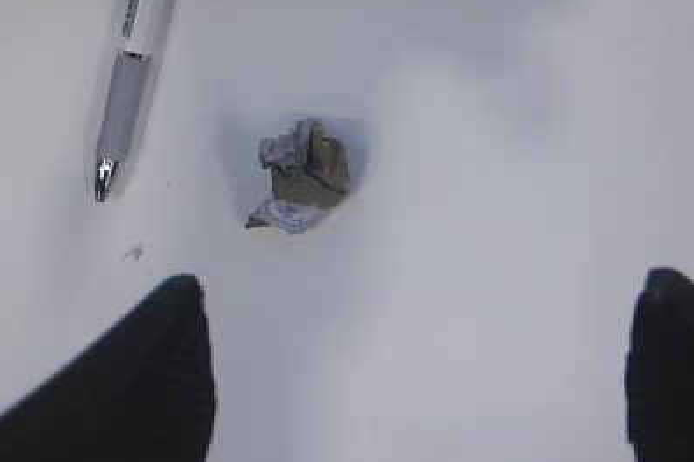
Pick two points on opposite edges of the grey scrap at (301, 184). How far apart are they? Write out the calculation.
True span: about 4.1 cm
Edge pixels: (293, 231), (312, 121)
Span in pixels = sqrt((312 - 293)^2 + (231 - 121)^2) = 112 px
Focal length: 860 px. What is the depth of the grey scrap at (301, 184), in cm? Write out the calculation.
Distance = focal length * true span / span in pixels = 860 * 4.1 / 112 = 31.5 cm
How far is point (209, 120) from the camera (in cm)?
32.6
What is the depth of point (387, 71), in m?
0.327
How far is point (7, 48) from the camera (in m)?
0.326
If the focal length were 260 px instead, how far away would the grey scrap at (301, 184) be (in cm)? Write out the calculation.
Distance = focal length * true span / span in pixels = 260 * 4.1 / 112 = 9.5 cm
